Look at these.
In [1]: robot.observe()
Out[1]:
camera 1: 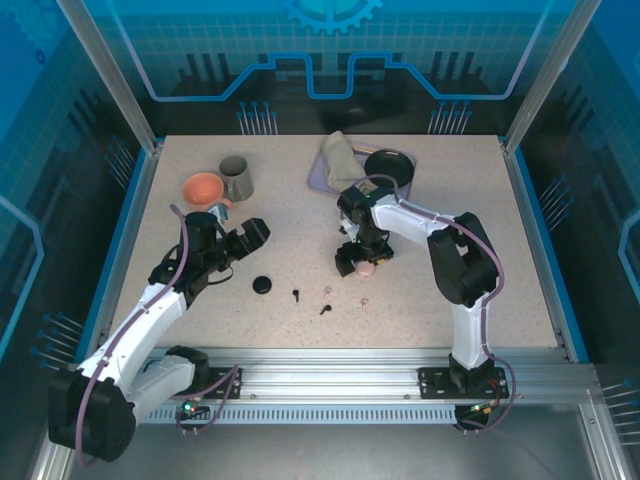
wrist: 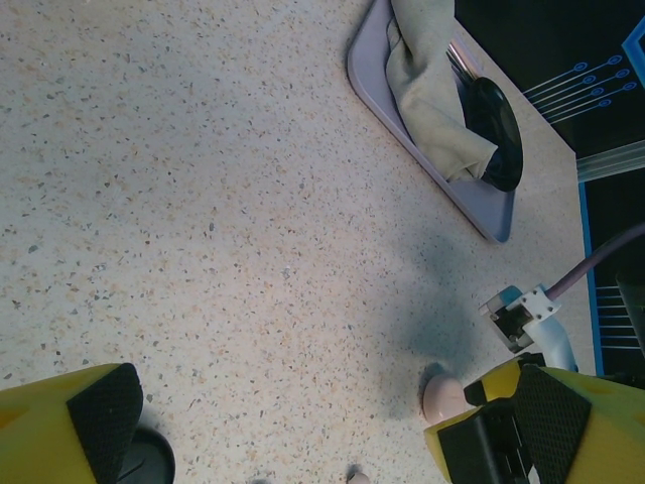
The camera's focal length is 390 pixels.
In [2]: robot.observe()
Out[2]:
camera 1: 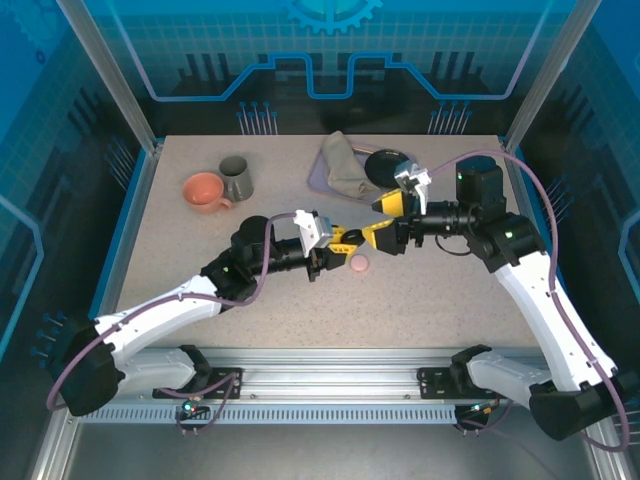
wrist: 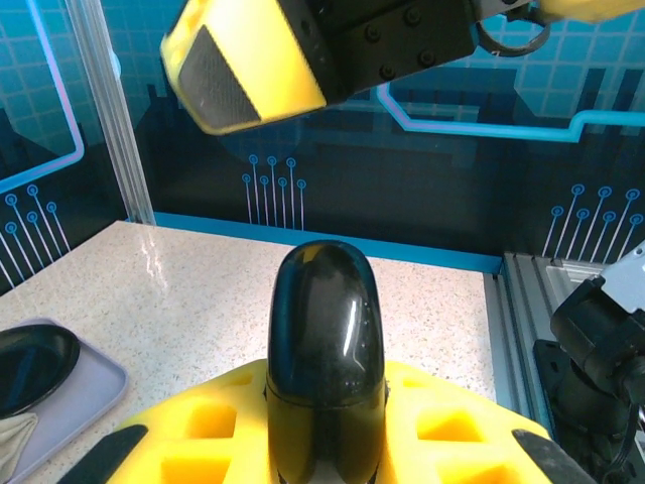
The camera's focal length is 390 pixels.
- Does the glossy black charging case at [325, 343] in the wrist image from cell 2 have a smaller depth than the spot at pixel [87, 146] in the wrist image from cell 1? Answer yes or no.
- Yes
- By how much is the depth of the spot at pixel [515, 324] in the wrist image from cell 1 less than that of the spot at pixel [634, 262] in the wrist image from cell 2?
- 43 mm
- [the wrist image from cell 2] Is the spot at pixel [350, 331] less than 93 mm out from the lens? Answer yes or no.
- Yes
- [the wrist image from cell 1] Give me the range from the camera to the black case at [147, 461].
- 189 mm
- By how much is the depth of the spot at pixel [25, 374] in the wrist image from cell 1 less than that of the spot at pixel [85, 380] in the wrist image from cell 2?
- 266 mm
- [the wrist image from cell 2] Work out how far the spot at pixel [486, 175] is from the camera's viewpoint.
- 617 mm
